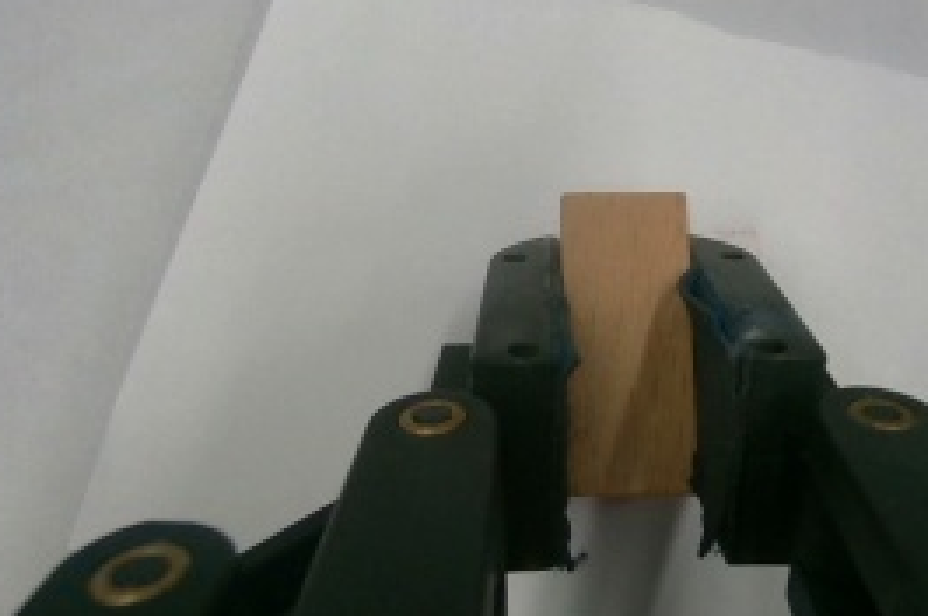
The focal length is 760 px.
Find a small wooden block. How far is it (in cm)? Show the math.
Position in the image: (628, 344)
Endpoints: (624, 195), (634, 496)
Size in the image = sqrt((634 - 624)**2 + (496 - 195)**2) = 301 px
Physical size ~ 3.9 cm
Depth = focal length * physical size / size in the image = 760 * 3.9 / 301 = 9.8 cm
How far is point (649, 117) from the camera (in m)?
0.116
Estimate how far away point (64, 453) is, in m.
0.105
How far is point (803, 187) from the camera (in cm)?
11.5
